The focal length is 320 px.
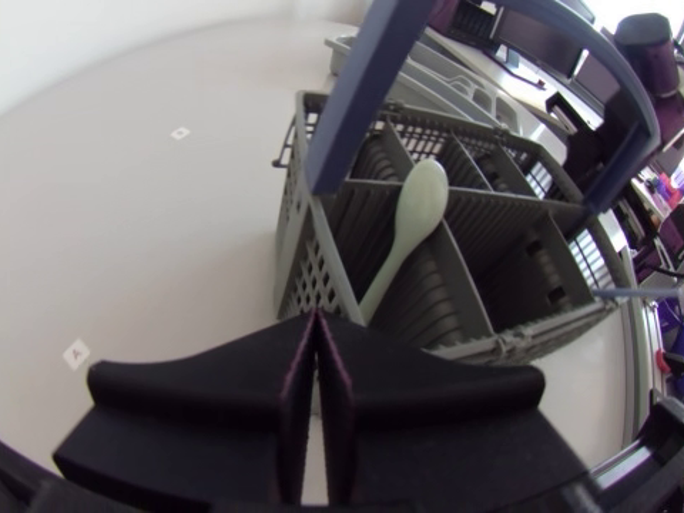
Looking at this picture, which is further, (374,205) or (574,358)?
(574,358)

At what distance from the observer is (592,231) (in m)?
0.220

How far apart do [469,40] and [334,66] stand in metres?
1.075

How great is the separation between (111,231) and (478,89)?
0.641 meters

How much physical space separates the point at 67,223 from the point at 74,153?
0.096 m

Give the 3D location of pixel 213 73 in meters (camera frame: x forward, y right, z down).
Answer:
(0.374, -0.178, -0.256)

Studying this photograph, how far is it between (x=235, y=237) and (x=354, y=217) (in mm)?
114

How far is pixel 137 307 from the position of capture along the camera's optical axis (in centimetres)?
18.2

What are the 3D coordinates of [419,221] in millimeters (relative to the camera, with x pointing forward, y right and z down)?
(154, 38, -17)

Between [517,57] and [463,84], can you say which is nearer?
[463,84]

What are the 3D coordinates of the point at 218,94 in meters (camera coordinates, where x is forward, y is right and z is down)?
(0.345, -0.151, -0.200)

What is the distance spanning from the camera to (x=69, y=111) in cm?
25.5

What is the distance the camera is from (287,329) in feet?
0.261

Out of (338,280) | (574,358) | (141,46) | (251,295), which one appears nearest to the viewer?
(338,280)

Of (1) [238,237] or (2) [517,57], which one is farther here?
(2) [517,57]

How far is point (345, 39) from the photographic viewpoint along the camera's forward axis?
1.468ft

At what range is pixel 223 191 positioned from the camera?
0.259m

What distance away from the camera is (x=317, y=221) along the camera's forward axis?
128mm

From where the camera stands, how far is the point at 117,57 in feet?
1.141

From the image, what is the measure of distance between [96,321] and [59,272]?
0.054 metres

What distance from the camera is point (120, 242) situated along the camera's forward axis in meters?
0.201

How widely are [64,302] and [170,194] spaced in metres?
0.126

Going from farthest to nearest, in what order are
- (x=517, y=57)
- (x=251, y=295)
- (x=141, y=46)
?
1. (x=517, y=57)
2. (x=141, y=46)
3. (x=251, y=295)
